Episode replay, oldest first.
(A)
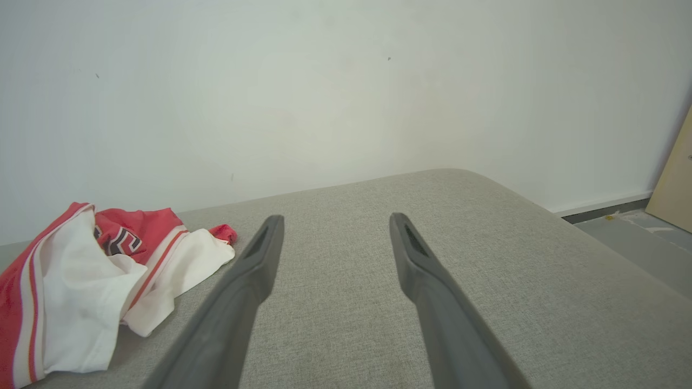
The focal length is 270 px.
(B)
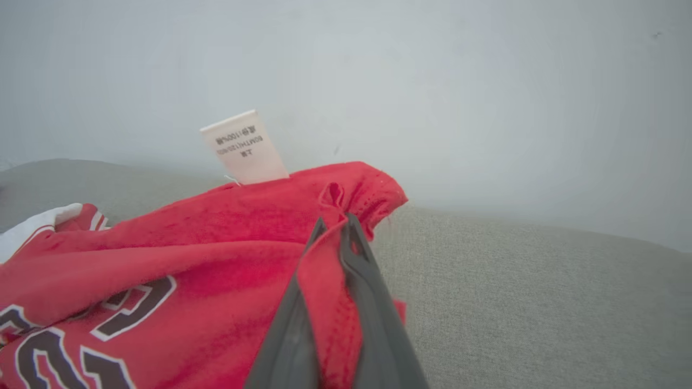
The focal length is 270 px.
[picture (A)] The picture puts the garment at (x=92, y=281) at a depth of 19 cm.
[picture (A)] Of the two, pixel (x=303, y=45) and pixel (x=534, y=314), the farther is pixel (x=303, y=45).
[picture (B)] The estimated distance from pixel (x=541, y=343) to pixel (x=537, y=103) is 30 cm.
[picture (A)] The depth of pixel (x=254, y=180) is 60 cm.
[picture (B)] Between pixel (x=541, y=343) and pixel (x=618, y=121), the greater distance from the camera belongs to pixel (x=618, y=121).
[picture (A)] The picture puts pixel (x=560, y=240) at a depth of 28 cm.
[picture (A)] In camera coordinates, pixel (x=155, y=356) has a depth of 20 cm.
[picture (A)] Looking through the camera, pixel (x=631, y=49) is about 58 cm away.
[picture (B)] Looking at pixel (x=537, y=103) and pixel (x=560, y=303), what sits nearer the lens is pixel (x=560, y=303).
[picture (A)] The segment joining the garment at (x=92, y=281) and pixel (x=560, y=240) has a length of 43 cm.
